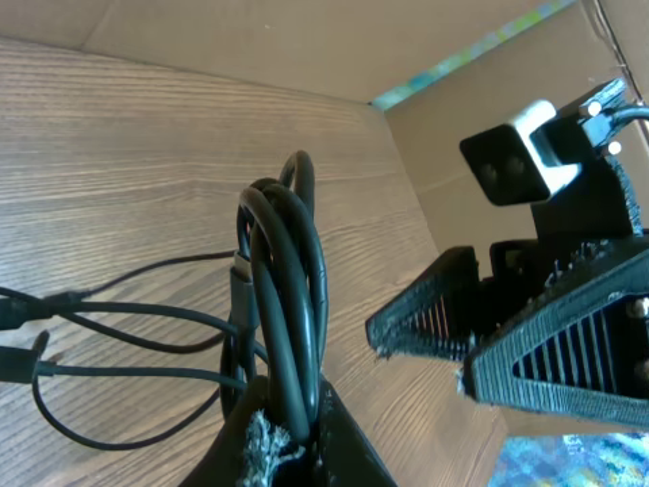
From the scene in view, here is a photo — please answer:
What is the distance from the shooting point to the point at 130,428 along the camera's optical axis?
1.201 ft

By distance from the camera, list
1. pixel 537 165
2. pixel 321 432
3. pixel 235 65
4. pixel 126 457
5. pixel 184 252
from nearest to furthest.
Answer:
pixel 321 432 → pixel 537 165 → pixel 126 457 → pixel 184 252 → pixel 235 65

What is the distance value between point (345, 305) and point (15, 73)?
498 mm

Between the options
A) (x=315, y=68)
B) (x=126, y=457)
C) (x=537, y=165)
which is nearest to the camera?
(x=537, y=165)

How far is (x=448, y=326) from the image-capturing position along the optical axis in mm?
232

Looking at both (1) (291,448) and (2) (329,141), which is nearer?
(1) (291,448)

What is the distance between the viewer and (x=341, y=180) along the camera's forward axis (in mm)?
796

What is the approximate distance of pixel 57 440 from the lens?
1.048 feet

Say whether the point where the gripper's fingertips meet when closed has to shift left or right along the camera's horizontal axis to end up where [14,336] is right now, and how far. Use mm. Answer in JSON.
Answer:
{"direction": "left", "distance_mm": 230}

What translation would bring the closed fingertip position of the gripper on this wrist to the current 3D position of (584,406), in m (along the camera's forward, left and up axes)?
(0.055, -0.093, -0.020)

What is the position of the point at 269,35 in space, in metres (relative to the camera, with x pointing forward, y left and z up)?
(0.575, 0.073, 0.274)

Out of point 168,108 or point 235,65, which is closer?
point 168,108

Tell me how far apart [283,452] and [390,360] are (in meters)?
0.684

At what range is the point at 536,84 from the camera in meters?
0.894

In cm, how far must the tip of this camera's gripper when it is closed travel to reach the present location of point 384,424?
61.7

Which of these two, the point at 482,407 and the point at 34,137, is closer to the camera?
the point at 34,137

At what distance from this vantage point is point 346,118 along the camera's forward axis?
2.945 ft

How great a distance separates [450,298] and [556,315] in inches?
3.36

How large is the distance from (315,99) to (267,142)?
214mm

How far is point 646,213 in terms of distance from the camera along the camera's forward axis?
827 mm

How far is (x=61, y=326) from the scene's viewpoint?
0.348 meters

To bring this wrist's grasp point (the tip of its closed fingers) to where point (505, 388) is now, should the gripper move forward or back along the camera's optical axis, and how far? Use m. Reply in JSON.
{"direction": "forward", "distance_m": 0.049}

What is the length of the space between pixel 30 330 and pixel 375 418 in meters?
0.475

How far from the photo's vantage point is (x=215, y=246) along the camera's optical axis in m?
0.509

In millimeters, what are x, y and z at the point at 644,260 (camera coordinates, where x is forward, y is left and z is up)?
(152, -107, -6)

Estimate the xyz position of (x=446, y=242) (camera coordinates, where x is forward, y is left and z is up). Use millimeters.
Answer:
(1037, -281, 2)

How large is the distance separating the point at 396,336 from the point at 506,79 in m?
0.868
